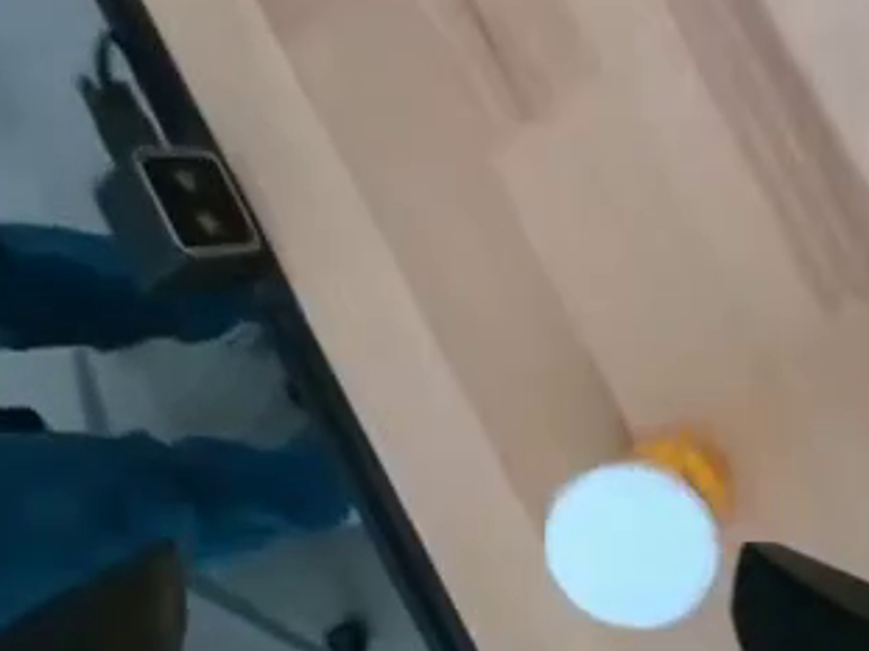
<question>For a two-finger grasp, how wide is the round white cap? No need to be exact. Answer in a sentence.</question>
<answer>The width across the round white cap works out to 2 in.</answer>
